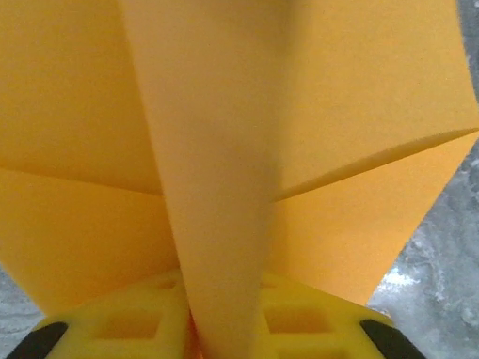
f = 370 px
Query: How far apart sideways are the gripper tips and the orange-yellow creased paper plane, and in what direction? I need it in centimeters. Roughly is fine.
Result: right by 2 centimeters
